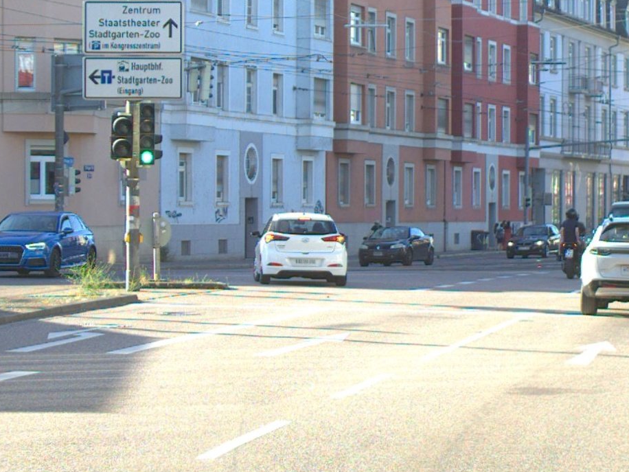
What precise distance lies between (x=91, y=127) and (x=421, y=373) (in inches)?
2160

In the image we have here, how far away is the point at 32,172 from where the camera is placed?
245 ft

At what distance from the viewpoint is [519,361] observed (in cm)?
2399

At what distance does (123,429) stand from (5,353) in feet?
25.4

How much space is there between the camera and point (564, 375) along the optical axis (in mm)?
21898

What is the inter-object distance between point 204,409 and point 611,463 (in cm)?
395

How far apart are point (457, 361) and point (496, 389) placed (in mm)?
3826

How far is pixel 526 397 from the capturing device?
63.4 feet

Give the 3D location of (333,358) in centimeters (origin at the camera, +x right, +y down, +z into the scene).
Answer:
(19, 123, 2380)

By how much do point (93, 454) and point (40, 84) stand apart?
6079 centimetres

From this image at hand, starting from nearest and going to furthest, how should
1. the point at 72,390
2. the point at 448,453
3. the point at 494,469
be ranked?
the point at 494,469
the point at 448,453
the point at 72,390

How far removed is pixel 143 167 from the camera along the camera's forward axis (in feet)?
259

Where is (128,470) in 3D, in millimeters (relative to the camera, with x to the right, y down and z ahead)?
(-1065, 1332, 13428)

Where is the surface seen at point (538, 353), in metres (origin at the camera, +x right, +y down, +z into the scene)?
(2.42, 1.26, 25.55)

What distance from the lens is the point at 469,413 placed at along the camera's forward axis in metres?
17.6

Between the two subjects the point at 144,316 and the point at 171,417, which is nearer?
the point at 171,417

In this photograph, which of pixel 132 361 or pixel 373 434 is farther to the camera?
pixel 132 361

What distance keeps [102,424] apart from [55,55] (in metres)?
59.0

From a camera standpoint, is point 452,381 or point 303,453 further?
point 452,381

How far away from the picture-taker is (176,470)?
533 inches

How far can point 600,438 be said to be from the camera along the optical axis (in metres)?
16.0

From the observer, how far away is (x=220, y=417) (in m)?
17.0

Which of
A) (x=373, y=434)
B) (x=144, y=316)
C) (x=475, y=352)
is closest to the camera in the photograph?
(x=373, y=434)
